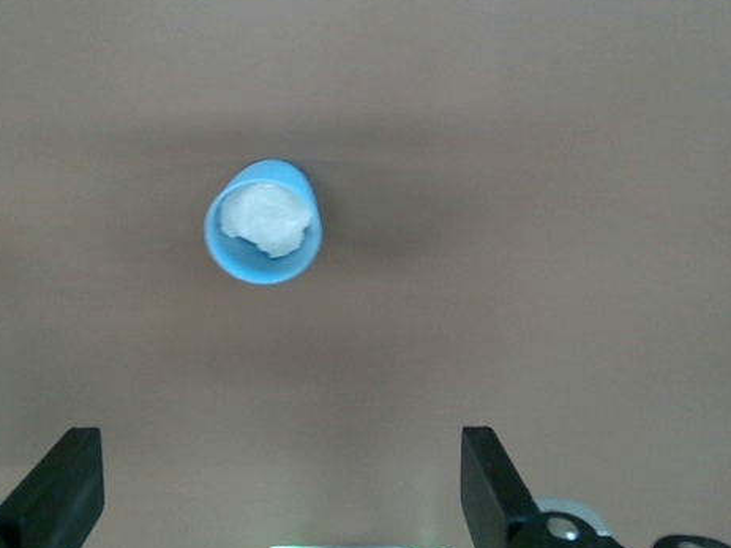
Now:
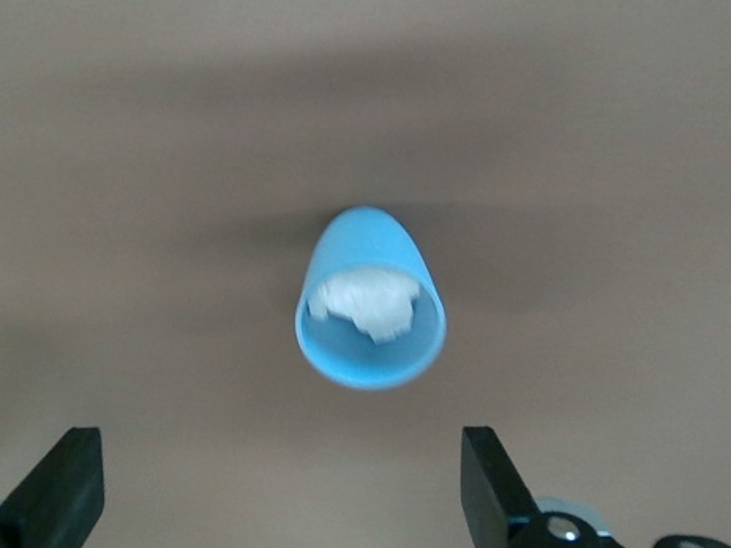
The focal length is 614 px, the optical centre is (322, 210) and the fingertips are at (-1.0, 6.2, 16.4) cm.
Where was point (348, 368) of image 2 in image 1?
[245, 270]
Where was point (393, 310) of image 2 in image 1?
[289, 236]
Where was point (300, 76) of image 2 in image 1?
[229, 51]
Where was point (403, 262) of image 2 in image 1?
[298, 191]
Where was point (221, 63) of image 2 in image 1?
[168, 36]
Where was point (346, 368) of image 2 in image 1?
[244, 270]
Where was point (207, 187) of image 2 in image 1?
[152, 134]
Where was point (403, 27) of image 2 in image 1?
[309, 19]
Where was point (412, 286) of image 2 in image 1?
[305, 218]
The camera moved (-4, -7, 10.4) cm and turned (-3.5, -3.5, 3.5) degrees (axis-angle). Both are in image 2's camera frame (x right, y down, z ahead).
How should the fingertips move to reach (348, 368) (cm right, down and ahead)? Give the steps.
Match in image 1: (245, 270)
Lens distortion: small
Corrected for the turn = (245, 270) rotated by (3.5, 3.5, -3.5) degrees = (286, 235)
Parallax in y = 235 - 368 = -133 px
Pixels from centre = 235 - 210 = 25 px
Depth = (focal length × move down - pixels from centre × move ahead) / parallax = (614 × (-7) - 25 × 10.4) / (-133) = (-4298 - 260) / (-133) = -4558 / (-133) = 34.3 cm
Right of the camera = (x - centre x) × depth / focal length = (348 - 322) × 34.3 / 614 = 1.5 cm
Down from the camera = (y - centre y) × depth / focal length = (368 - 210) × 34.3 / 614 = 8.8 cm
Offset = (right, down, depth) - fingertips = (1.5, 8.8, 34.3) - (-1.0, 6.2, 16.4) = (2.5, 2.6, 17.9) cm
Between the fingers? no
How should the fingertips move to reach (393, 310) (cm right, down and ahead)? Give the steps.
Match in image 1: (289, 236)
Lens distortion: small
Corrected for the turn = (289, 236) rotated by (3.5, 3.5, -3.5) degrees = (327, 199)
Parallax in y = 199 - 310 = -111 px
Pixels from centre = 199 - 210 = -11 px
Depth = (focal length × move down - pixels from centre × move ahead) / parallax = (614 × (-7) - (-11) × 10.4) / (-111) = (-4298 - (-114.4)) / (-111) = -4183.6 / (-111) = 37.7 cm
Right of the camera = (x - centre x) × depth / focal length = (393 - 322) × 37.7 / 614 = 4.4 cm
Down from the camera = (y - centre y) × depth / focal length = (310 - 210) × 37.7 / 614 = 6.1 cm
Offset = (right, down, depth) - fingertips = (4.4, 6.1, 37.7) - (-1.0, 6.2, 16.4) = (5.4, -0.1, 21.3) cm
Between the fingers? no
